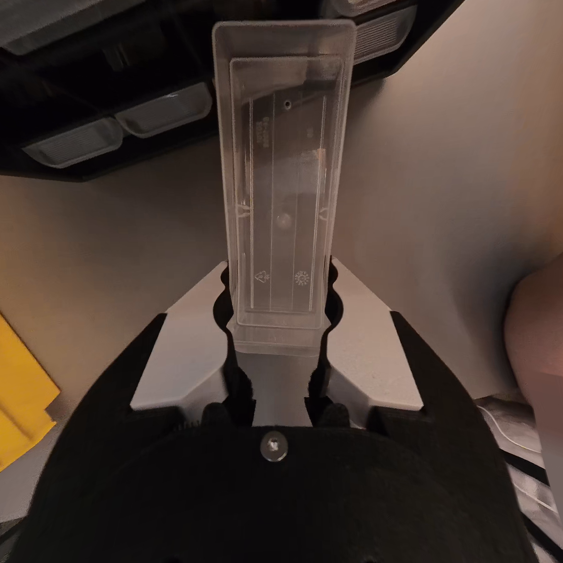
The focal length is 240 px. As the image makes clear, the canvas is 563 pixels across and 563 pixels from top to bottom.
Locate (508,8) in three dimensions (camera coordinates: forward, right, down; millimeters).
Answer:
(171, 165, -197)

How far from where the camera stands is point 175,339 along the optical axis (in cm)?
8.1

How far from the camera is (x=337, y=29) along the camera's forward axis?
94 millimetres

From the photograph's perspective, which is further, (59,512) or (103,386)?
(103,386)

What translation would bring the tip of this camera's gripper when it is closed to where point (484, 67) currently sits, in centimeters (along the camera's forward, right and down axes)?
(2.9, 15.7, -15.1)

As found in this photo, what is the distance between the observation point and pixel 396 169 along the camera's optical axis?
0.204m

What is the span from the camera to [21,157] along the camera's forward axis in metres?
0.139

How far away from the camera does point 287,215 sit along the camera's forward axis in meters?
0.140

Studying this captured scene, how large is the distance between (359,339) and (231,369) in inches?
1.72

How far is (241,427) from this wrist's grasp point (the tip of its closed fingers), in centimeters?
11.0

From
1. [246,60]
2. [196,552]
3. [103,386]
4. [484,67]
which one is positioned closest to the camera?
[196,552]

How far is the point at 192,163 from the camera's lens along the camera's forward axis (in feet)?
0.648

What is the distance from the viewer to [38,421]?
0.235 m

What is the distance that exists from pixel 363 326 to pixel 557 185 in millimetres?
272

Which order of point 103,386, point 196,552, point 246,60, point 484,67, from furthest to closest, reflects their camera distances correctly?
1. point 484,67
2. point 246,60
3. point 103,386
4. point 196,552

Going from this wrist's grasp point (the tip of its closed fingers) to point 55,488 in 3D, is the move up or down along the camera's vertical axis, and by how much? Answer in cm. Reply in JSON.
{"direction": "down", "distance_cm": 5.6}

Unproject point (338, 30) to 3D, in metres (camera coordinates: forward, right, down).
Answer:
(0.095, 0.023, -0.101)

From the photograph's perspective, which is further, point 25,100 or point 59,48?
point 25,100

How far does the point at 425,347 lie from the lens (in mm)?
77

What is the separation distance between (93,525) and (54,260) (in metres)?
0.261

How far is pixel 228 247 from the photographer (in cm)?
12.3

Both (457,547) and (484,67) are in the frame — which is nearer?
(457,547)

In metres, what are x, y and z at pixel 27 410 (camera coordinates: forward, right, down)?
(0.229, -0.246, 0.125)

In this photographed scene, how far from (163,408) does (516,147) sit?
0.306m

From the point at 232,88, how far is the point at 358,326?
0.410ft

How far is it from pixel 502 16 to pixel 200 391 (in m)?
0.309

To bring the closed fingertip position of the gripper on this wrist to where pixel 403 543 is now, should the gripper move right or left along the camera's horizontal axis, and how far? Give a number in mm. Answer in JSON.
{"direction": "right", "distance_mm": 20}
